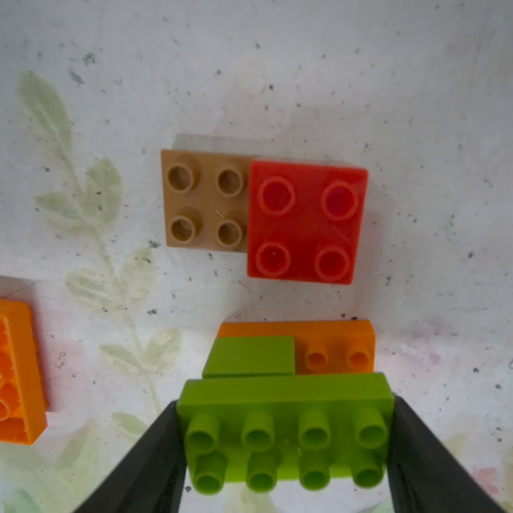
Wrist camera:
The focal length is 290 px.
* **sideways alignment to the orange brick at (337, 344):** 2 centimeters to the right
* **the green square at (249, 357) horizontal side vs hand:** left
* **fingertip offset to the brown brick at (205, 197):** 3 centimeters to the left, 6 centimeters up and 3 centimeters forward
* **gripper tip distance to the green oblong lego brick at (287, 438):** 1 centimeter
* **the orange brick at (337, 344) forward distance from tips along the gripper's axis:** 2 centimeters
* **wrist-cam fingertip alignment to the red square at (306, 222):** 1 centimeter to the right and 6 centimeters up
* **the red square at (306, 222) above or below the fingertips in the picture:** above
